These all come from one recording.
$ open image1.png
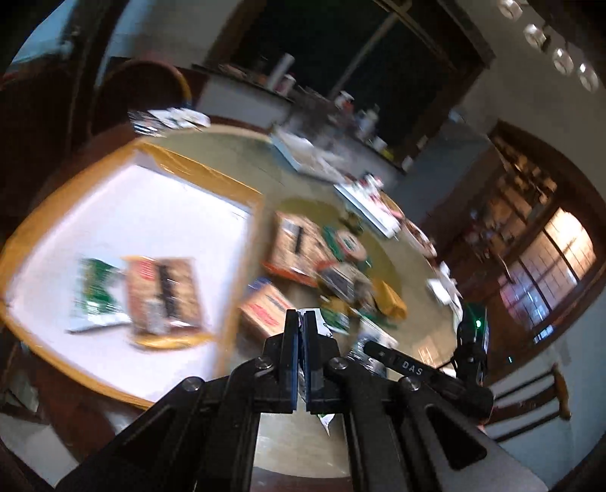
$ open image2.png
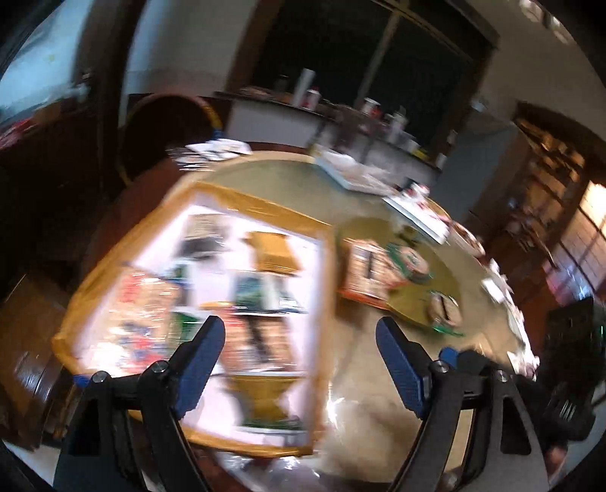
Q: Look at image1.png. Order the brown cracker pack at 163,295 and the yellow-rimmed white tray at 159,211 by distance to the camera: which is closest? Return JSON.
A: {"estimate": "brown cracker pack"}
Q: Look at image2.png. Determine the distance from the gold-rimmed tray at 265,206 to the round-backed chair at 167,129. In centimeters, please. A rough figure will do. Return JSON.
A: {"estimate_cm": 143}
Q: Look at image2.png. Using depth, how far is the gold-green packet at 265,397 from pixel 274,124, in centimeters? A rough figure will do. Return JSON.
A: {"estimate_cm": 161}
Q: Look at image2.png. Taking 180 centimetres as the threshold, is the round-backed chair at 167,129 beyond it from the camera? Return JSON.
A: {"estimate": false}
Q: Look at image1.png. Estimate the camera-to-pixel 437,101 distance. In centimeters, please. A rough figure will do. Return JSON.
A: {"estimate_cm": 146}
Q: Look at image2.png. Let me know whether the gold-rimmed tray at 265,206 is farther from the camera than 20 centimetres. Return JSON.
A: {"estimate": true}
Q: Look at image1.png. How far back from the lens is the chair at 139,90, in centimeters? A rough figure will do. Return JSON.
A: {"estimate_cm": 94}
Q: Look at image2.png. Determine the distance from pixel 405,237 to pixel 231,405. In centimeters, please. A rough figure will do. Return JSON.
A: {"estimate_cm": 55}
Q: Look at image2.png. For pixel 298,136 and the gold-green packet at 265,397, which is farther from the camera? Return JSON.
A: {"estimate": "pixel 298,136"}
